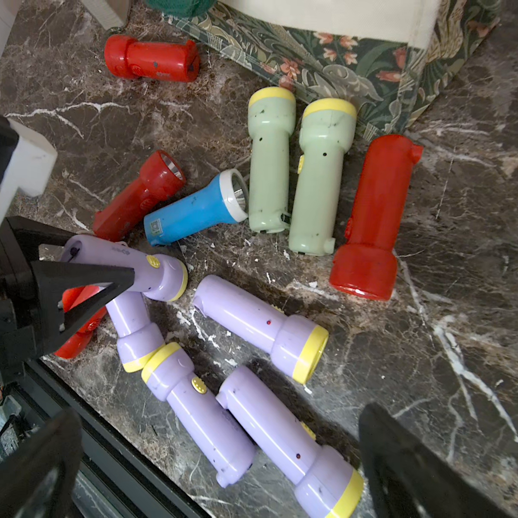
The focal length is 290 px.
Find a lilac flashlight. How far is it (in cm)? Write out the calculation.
Position in the image: (291, 337)
Endpoints: (197, 287), (319, 360)
Apparent span = √((319 - 197)² + (360 - 287)²) = 142 px
Actual span ≈ 12.0 cm
Depth = focal length × actual span / apparent span = 290 × 12.0 / 142 = 24.5 cm
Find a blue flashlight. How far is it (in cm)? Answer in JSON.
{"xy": [216, 206], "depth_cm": 27.2}
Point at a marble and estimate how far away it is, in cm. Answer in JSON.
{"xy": [495, 357], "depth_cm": 21.0}
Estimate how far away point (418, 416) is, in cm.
22.3
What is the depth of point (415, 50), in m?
0.175
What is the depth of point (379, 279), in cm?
21.1
